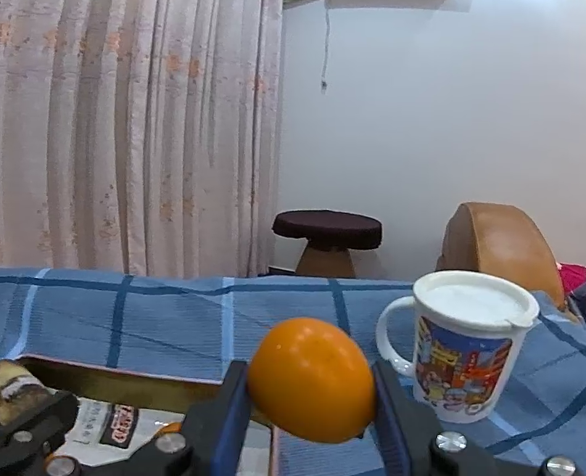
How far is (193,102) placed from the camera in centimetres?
175.9

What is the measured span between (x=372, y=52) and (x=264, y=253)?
5.164 feet

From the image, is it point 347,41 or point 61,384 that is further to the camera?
point 347,41

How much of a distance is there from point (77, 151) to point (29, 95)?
1.010 ft

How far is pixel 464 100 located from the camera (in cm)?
209.2

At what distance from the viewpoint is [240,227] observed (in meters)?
2.339

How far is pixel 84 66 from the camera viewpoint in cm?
115.7

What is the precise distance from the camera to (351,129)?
243.8cm

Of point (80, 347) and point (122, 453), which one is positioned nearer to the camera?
point (122, 453)

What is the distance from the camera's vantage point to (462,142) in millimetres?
2156

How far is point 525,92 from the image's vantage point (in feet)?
6.248

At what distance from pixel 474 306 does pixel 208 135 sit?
1.913 m

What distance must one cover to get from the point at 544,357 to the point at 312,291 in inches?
8.93

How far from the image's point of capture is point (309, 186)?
2.627 m

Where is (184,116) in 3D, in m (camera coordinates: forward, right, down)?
(1.706, -0.519, -0.593)

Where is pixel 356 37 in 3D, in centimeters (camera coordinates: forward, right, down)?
(228.2, 40.9, -136.6)

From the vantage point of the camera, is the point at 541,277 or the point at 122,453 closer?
the point at 122,453

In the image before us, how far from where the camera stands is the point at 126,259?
147.4cm

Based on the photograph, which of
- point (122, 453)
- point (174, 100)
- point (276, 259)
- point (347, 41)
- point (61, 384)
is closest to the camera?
point (122, 453)

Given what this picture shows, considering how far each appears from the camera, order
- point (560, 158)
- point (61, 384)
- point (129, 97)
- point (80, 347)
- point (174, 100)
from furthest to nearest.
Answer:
point (560, 158)
point (174, 100)
point (129, 97)
point (80, 347)
point (61, 384)

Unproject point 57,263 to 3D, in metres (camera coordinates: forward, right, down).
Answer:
(1.191, -0.866, 0.072)

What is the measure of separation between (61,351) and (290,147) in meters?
2.455

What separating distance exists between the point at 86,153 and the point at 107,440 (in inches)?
52.34
